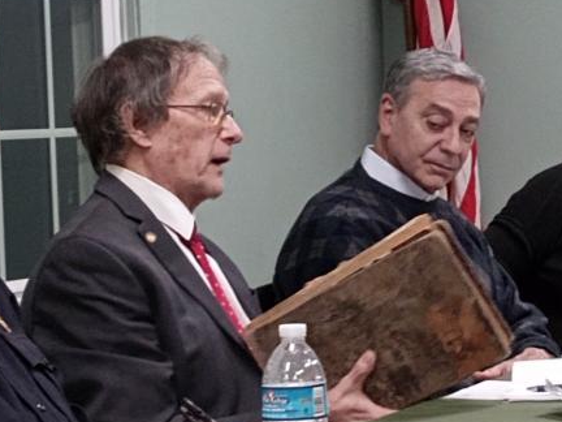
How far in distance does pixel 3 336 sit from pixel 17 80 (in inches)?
74.3

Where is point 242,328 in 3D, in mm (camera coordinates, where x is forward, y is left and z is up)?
(2730, 62, -191)

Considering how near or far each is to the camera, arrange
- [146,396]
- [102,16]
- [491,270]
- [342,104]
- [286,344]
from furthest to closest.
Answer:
[342,104], [102,16], [491,270], [146,396], [286,344]

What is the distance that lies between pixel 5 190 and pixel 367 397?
1665mm

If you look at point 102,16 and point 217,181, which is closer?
point 217,181

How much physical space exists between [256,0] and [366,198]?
5.29 ft

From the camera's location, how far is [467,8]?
556 cm

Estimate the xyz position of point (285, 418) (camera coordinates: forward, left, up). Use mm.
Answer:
(1838, -5, -228)

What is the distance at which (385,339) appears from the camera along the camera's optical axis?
8.38ft

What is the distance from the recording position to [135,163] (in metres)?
2.84

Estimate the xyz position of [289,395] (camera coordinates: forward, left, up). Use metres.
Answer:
(1.85, -0.01, -0.20)

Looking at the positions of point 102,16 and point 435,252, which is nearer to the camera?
point 435,252

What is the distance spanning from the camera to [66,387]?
8.15ft

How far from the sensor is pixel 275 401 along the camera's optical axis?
1850 millimetres

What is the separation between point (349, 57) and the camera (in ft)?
17.6

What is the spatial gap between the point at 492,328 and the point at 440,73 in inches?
40.8

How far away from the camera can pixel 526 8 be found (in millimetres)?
5458

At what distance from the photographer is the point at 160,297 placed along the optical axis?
258cm

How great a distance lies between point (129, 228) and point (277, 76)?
230 centimetres

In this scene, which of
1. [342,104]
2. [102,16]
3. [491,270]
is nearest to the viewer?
[491,270]

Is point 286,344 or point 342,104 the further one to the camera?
point 342,104

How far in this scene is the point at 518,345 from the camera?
348 centimetres

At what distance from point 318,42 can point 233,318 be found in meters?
2.51
